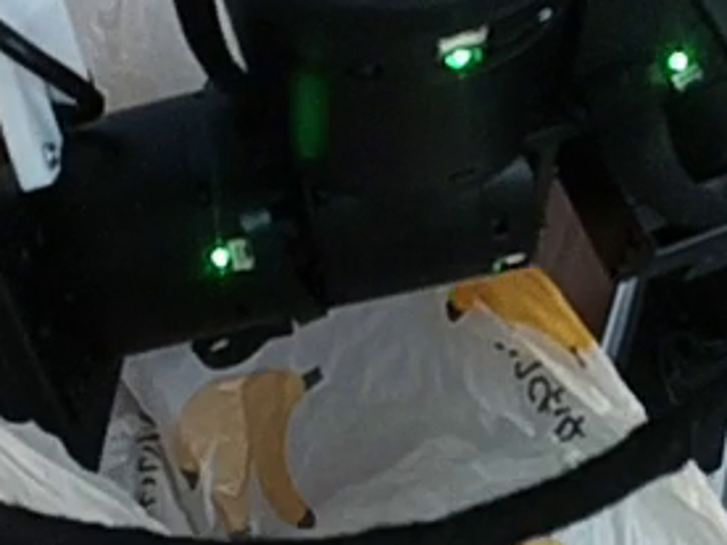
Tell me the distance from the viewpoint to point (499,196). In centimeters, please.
Depth: 15.9 centimeters.

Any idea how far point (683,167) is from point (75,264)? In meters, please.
Somewhere around 0.121 meters.

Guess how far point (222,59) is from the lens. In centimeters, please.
13.6 centimeters from the camera.

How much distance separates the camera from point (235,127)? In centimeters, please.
Somewhere near 15.8 centimeters.

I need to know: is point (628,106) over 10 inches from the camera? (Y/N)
N.

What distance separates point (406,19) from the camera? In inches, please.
Depth: 4.2 inches.

